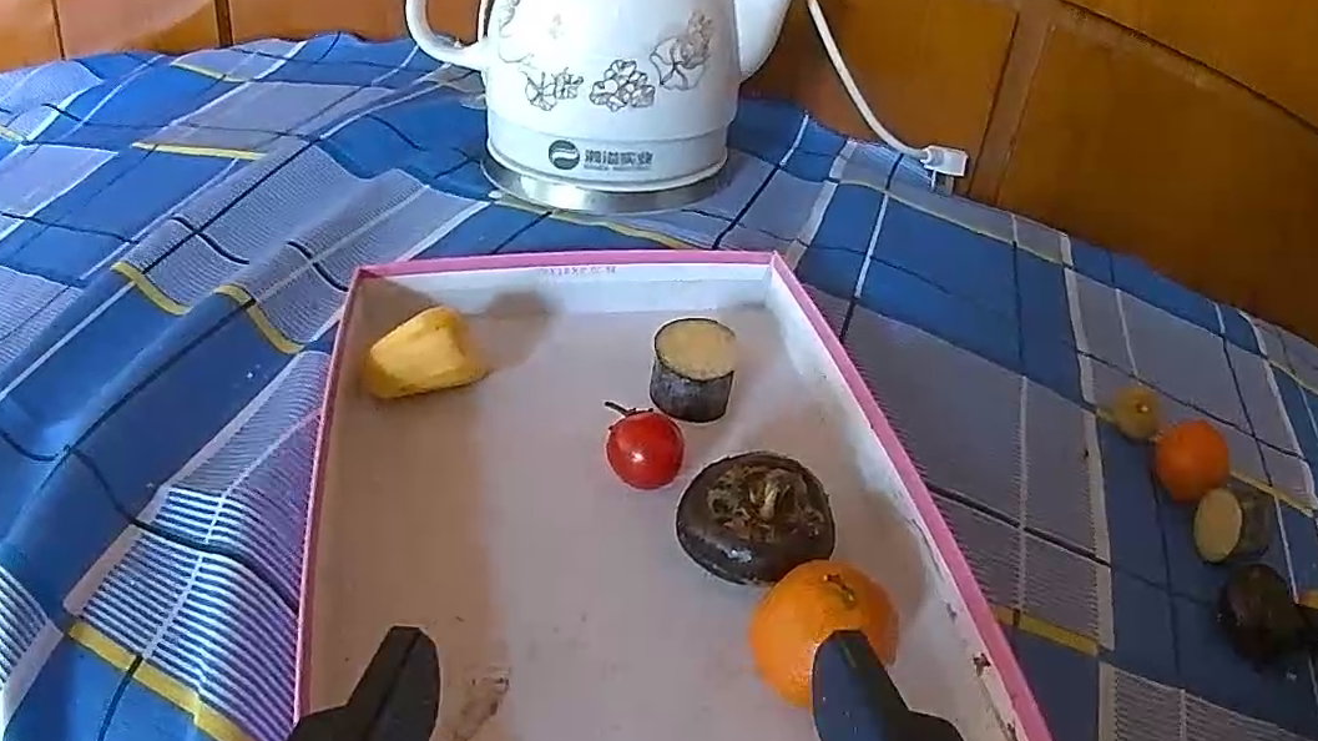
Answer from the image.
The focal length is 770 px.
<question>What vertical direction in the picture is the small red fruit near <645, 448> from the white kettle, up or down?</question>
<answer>down</answer>
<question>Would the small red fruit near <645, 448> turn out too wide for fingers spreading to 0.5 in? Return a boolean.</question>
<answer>true</answer>
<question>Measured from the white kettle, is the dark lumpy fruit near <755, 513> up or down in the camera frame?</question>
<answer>down</answer>
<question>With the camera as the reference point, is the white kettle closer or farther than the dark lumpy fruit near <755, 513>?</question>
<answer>farther</answer>
